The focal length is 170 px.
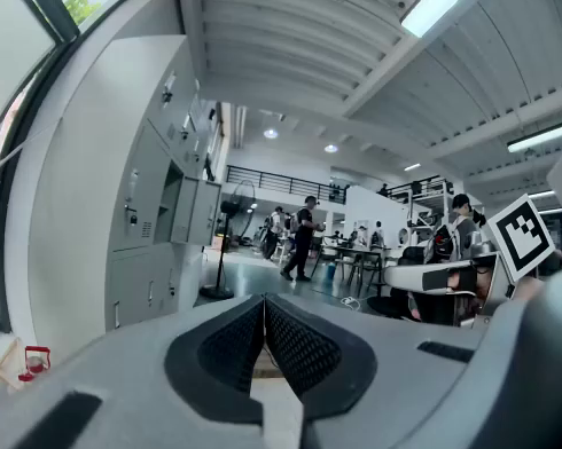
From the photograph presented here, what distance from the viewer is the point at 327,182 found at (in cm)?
529.3

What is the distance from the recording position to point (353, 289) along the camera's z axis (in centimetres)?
303.3

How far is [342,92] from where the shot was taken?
1.830 metres

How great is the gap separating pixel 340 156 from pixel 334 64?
393.1 centimetres

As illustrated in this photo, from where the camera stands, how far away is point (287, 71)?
158.4 cm

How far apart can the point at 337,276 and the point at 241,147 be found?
446.3 cm

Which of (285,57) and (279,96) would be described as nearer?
(285,57)

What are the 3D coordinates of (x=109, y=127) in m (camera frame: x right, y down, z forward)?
(-0.548, -0.308, 0.347)

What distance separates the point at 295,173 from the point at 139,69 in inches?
195.69

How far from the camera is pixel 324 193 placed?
5199mm

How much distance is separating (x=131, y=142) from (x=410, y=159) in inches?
146.64

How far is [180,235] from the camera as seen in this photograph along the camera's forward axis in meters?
0.937

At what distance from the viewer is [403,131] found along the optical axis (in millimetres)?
2343

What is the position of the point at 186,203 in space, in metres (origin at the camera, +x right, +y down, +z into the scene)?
(-0.573, -0.124, 0.950)

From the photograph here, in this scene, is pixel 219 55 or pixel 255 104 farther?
pixel 255 104

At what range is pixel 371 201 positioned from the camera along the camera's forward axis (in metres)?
5.005

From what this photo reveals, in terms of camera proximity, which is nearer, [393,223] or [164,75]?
[164,75]

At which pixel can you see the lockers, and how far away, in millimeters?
[150, 222], 614 millimeters
